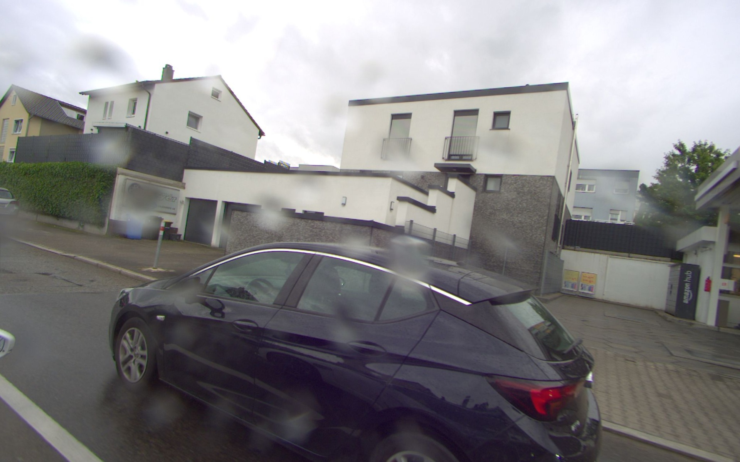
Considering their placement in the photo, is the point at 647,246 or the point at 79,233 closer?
the point at 79,233

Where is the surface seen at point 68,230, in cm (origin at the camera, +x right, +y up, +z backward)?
(-1434, 52, -1798)

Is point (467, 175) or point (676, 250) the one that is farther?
point (676, 250)

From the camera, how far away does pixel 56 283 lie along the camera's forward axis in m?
6.97

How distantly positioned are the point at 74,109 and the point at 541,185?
49923mm

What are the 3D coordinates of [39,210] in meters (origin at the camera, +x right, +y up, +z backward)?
(-17.27, 1.57, -19.76)

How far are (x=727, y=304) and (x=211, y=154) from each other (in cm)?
2319

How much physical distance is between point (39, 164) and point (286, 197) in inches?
661

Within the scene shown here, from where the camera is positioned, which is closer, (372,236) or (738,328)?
(372,236)

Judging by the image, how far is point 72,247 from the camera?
12.0 m

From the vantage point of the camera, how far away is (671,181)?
2312 cm

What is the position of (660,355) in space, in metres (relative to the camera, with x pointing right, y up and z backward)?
(5.57, -2.12, -7.33)

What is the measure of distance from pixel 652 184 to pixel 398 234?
24.5 metres

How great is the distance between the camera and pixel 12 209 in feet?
54.1

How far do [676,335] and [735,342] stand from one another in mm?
2186

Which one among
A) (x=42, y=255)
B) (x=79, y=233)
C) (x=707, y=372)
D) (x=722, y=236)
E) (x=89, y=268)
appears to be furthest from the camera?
(x=79, y=233)

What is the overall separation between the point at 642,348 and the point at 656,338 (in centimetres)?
230

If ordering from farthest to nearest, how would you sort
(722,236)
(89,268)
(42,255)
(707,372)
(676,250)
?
(676,250), (722,236), (42,255), (89,268), (707,372)

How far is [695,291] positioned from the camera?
14.9m

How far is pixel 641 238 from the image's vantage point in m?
19.6

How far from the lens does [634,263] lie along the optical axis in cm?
1961

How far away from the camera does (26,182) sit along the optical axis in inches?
825

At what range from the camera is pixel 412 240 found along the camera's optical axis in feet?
38.4
